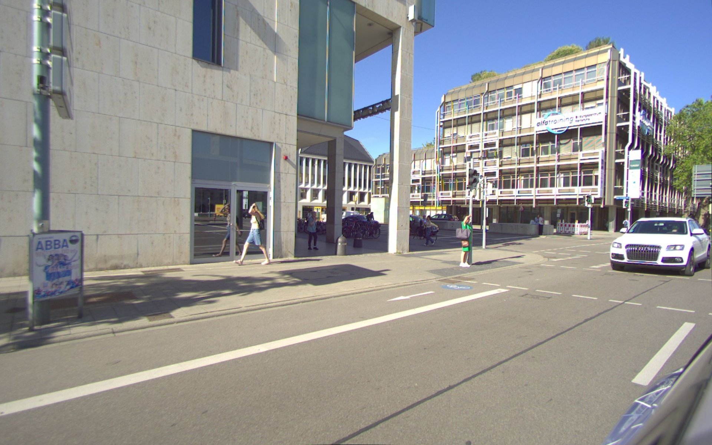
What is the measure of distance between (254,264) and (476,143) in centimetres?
5088

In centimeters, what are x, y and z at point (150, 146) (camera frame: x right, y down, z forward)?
(-508, -174, 929)

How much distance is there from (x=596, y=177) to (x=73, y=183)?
4947cm

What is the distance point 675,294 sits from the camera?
7.42 metres

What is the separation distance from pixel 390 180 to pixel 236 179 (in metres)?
6.96

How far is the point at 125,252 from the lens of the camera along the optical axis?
355 inches

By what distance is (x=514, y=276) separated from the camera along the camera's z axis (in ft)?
32.8

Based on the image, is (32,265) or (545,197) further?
(545,197)

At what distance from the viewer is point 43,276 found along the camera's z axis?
499cm

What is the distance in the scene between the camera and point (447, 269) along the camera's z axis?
36.5 feet

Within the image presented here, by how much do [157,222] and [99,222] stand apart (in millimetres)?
1225

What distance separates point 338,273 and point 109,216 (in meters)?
5.66

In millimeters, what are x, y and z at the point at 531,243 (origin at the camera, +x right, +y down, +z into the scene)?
(10548, 1441, 21519)

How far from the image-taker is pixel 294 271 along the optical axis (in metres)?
9.58

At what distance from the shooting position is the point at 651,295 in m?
7.26

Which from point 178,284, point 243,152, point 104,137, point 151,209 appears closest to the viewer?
point 178,284

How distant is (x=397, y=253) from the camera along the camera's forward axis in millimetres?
14689

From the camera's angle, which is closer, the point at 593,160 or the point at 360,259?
the point at 360,259

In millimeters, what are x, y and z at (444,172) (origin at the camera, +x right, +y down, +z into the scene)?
(14926, -7077, 59015)

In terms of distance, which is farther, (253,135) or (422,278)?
(253,135)

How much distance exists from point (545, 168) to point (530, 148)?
320 inches

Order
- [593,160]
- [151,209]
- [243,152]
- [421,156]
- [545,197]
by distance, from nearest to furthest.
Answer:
[151,209] < [243,152] < [593,160] < [545,197] < [421,156]

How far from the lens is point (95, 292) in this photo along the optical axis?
22.2 feet
